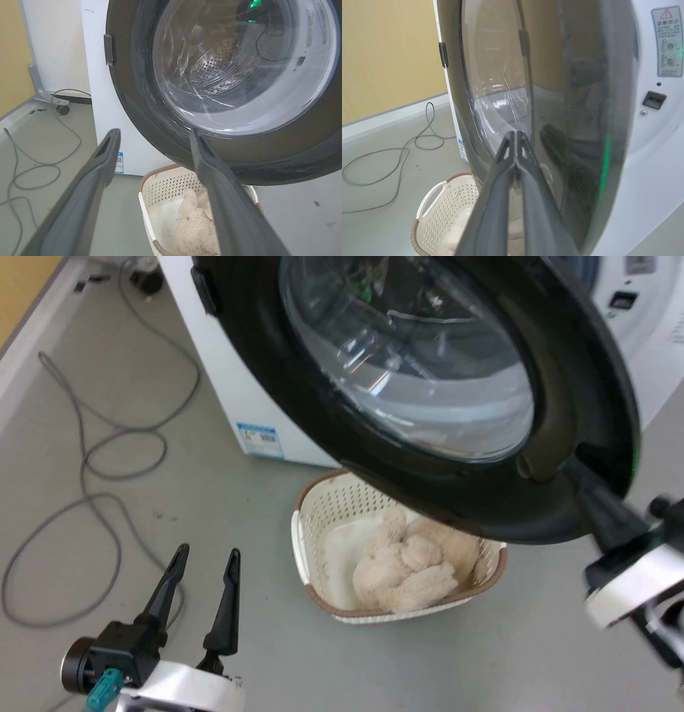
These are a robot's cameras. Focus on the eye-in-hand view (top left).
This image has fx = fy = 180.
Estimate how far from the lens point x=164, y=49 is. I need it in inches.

15.8 inches

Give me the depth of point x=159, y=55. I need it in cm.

40.0 centimeters

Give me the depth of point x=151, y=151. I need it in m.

0.565 meters

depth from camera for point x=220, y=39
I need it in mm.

420 millimeters

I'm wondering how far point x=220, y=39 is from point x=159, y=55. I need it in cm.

15.5 centimeters

